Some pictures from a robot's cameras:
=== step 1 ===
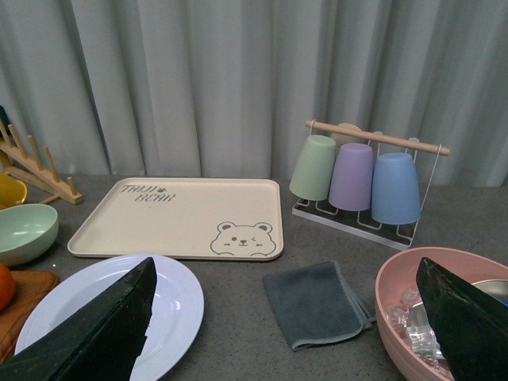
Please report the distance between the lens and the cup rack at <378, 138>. 0.561m.
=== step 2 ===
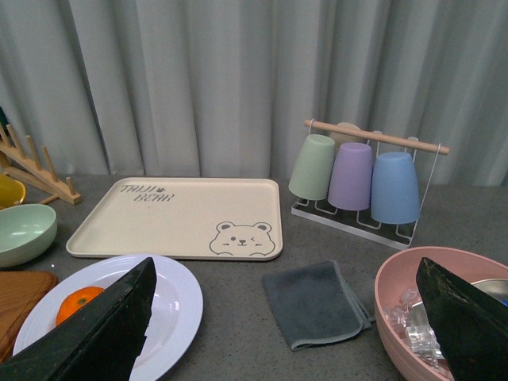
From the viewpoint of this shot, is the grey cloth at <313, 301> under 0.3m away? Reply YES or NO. NO.
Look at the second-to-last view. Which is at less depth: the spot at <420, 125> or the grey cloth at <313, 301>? The grey cloth at <313, 301>.
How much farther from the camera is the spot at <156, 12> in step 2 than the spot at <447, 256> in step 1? 0.193m.
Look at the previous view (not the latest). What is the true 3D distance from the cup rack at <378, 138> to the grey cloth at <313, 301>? 0.306m.
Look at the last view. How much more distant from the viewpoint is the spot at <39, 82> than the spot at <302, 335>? 0.286m.
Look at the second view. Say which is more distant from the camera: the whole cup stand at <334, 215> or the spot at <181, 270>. The whole cup stand at <334, 215>.
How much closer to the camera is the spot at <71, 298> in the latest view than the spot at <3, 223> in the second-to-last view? 0.185m.
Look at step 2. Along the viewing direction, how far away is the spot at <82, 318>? 0.072m.
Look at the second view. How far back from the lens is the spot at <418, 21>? 0.627m.
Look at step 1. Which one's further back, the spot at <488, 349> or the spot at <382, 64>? The spot at <382, 64>.
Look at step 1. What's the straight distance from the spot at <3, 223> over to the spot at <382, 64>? 0.832m.
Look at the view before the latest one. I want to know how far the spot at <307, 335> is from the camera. 0.406m.
